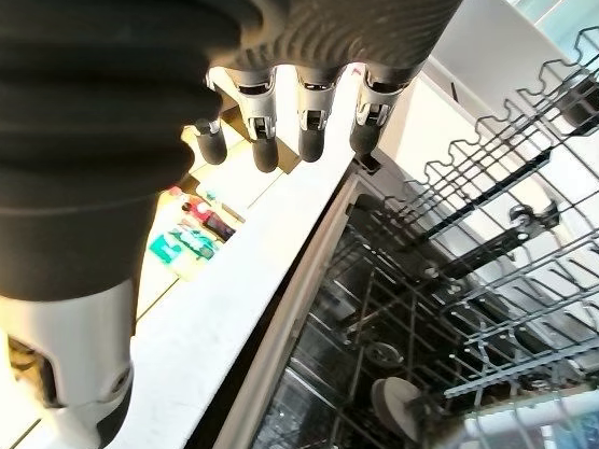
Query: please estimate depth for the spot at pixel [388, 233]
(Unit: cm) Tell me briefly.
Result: The spot at pixel [388, 233] lies at roughly 63.5 centimeters from the camera.
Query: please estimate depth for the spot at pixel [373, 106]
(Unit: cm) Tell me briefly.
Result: The spot at pixel [373, 106] lies at roughly 15.1 centimeters from the camera.
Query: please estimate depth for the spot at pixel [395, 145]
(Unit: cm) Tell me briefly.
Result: The spot at pixel [395, 145] lies at roughly 70.9 centimeters from the camera.
